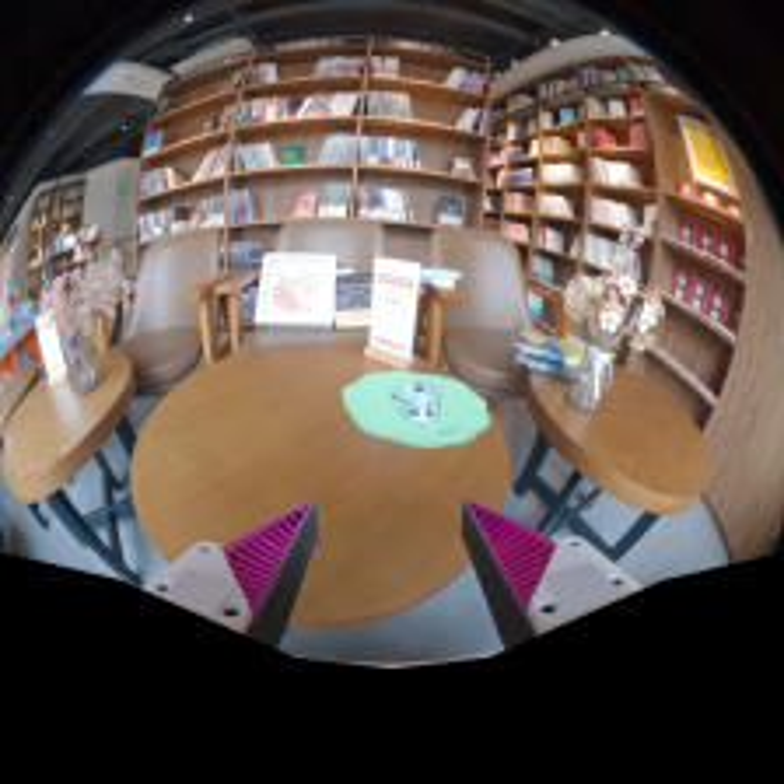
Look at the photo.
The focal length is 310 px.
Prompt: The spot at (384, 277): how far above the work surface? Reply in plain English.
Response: Its height is 18.0 cm.

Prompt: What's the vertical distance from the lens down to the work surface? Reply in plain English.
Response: It's 29.5 cm up.

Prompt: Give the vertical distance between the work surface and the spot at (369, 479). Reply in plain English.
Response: Its height is 0.0 cm.

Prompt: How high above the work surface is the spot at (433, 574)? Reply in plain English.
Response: Its height is 0.0 cm.

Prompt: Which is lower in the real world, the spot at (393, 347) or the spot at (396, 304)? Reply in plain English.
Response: It's the spot at (393, 347).

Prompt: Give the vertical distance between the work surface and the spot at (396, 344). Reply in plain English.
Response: It's 4.3 cm up.

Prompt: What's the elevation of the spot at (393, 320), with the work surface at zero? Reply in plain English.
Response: Its height is 9.4 cm.

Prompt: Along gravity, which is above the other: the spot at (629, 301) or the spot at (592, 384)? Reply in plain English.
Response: The spot at (629, 301) is higher.

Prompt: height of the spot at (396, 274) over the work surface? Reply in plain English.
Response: Its height is 19.1 cm.

